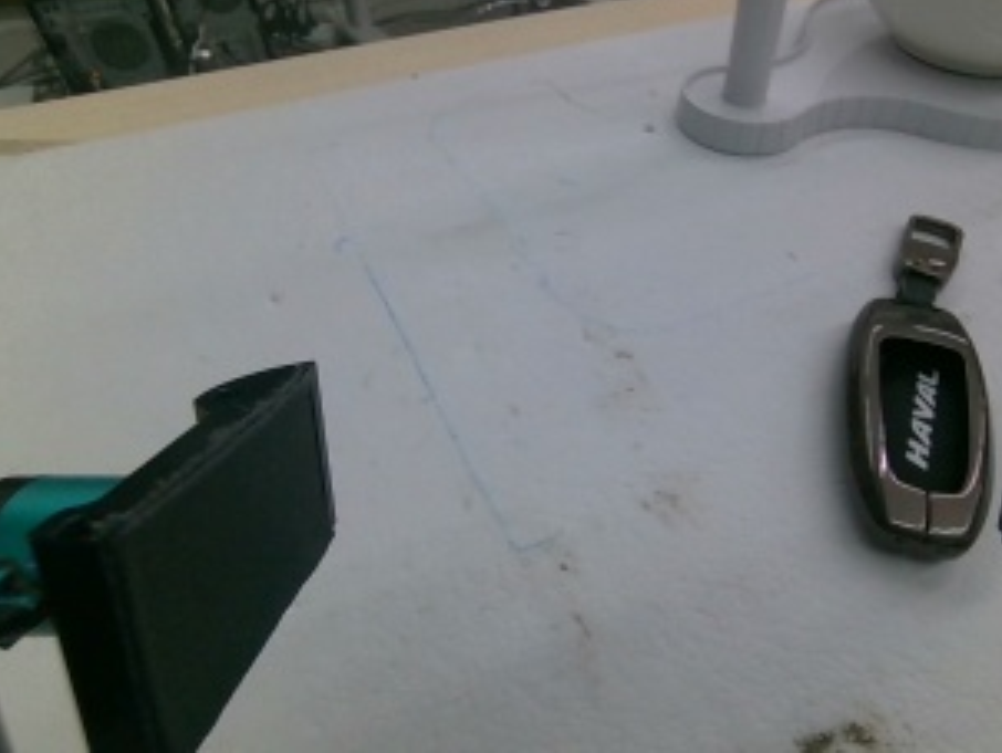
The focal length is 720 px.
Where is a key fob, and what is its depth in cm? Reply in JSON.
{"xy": [917, 409], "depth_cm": 20.4}
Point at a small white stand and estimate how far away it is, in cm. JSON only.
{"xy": [844, 81], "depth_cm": 34.6}
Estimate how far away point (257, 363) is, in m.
0.23
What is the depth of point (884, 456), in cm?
19.4
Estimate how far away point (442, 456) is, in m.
0.20
